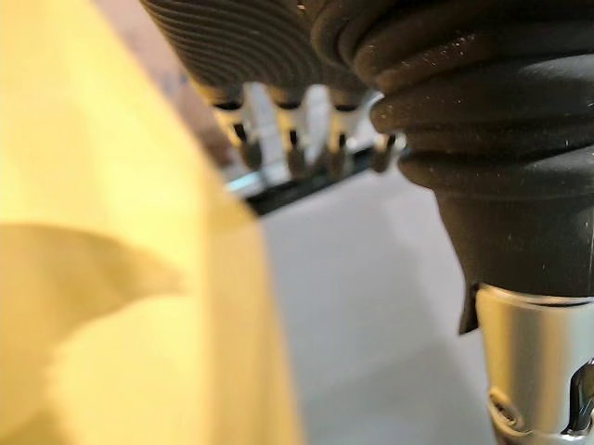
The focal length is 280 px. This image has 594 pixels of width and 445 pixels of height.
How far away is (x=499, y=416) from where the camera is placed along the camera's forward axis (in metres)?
0.083

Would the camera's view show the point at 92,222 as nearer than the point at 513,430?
No

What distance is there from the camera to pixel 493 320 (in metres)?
0.070

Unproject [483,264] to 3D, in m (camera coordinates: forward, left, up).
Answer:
(0.066, -0.042, -0.008)

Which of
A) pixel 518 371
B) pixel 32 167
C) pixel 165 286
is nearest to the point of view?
pixel 518 371

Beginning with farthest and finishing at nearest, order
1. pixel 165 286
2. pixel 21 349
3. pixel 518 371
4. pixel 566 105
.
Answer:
pixel 165 286 > pixel 21 349 > pixel 518 371 > pixel 566 105

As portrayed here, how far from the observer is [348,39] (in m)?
0.064

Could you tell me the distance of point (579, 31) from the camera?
0.043 m

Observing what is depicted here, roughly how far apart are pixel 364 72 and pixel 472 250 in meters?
0.050

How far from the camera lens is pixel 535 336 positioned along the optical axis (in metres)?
0.063

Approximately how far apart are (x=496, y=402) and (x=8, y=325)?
15.3 centimetres

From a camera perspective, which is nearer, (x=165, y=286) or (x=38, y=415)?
(x=38, y=415)

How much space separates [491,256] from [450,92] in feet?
0.122

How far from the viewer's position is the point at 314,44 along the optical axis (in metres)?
0.072

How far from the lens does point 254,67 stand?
91mm

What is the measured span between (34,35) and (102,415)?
0.198m

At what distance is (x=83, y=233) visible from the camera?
0.134 meters

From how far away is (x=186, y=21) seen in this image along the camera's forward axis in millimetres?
78

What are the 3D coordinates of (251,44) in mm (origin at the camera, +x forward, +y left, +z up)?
(81, 16, 55)

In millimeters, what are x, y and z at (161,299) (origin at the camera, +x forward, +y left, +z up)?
(166, 85, -40)

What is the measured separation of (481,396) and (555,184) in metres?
0.640

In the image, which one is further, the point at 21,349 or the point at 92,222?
the point at 92,222

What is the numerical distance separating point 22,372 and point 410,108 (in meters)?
0.136
